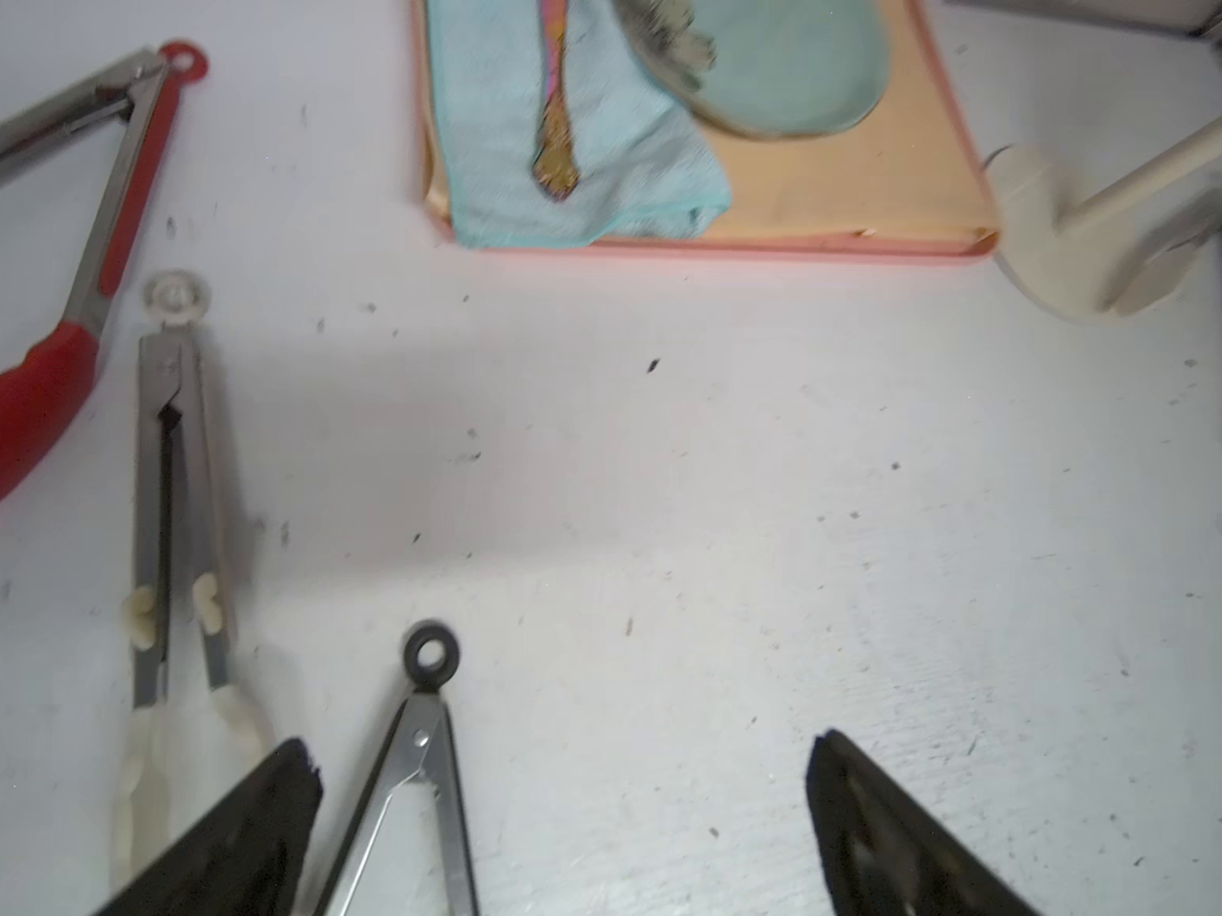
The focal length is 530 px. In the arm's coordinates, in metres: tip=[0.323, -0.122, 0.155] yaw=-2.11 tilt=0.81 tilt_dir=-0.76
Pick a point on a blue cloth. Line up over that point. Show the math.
Blue cloth: at (653, 188)
Spot straight below the gripper: (477, 696)
Offset right in the image ≈ 0.075 m
Offset up in the image ≈ 0.227 m
Image right, in the arm's axes = (cos(yaw), sin(yaw)) = (cos(-2.11), sin(-2.11)) = (-0.513, -0.858)
Image up, in the arm's axes = (-sin(yaw), cos(yaw)) = (0.858, -0.513)
Move = offset right × image right + offset up × image up = 0.075 × (-0.513, -0.858) + 0.227 × (0.858, -0.513) = (0.156, -0.181) m
New position = tip + move = (0.323, -0.122) + (0.156, -0.181) = (0.479, -0.303) m
Length of the move = √(0.156² + (-0.181)²) = 0.239 m
Lined up before the move (within 0.02 m)? 0.239 ≥ 0.02, so no
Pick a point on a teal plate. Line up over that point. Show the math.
Teal plate: at (773, 67)
Spot straight below the gripper: (477, 696)
Offset right in the image ≈ 0.176 m
Offset up in the image ≈ 0.358 m
Image right, in the arm's axes = (cos(yaw), sin(yaw)) = (cos(-2.11), sin(-2.11)) = (-0.513, -0.858)
Image up, in the arm's axes = (-sin(yaw), cos(yaw)) = (0.858, -0.513)
Move = offset right × image right + offset up × image up = 0.176 × (-0.513, -0.858) + 0.358 × (0.858, -0.513) = (0.217, -0.335) m
New position = tip + move = (0.323, -0.122) + (0.217, -0.335) = (0.540, -0.457) m
Length of the move = √(0.217² + (-0.335)²) = 0.399 m
Lined up before the move (within 0.02 m)? 0.399 ≥ 0.02, so no
